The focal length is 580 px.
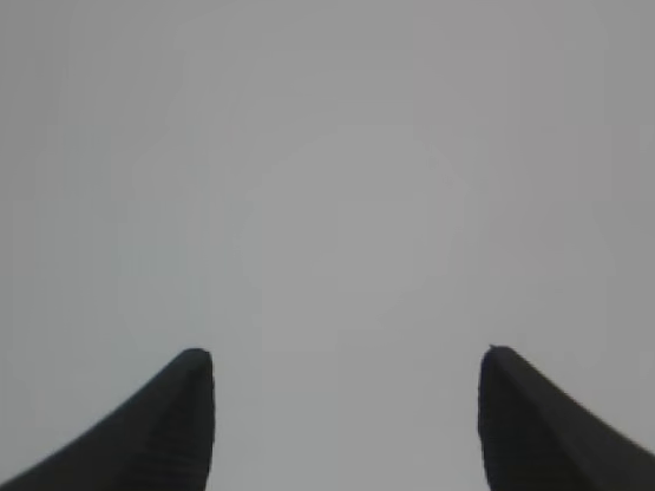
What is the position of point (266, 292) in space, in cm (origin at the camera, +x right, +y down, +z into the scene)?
(-4.9, 3.7, 46.0)

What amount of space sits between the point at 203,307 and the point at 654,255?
1.166 feet

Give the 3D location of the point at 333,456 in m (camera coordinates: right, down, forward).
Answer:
(0.005, 0.164, 0.456)

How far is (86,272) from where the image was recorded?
46.6 centimetres

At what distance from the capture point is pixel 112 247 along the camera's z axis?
1.530 feet

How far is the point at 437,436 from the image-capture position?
454 mm

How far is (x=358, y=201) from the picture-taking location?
46.0cm

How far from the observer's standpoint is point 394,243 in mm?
458

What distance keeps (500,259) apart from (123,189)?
305 mm

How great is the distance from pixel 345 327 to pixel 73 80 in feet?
0.97

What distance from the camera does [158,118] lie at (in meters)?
0.47

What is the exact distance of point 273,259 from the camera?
1.513ft

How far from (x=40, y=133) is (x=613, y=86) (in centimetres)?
45.8

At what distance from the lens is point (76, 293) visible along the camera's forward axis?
1.529ft

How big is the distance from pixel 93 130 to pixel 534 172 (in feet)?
1.16

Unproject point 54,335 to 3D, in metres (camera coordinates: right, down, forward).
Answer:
(-0.215, 0.071, 0.466)

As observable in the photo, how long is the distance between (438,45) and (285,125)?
0.457 ft

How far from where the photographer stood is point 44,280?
18.41 inches
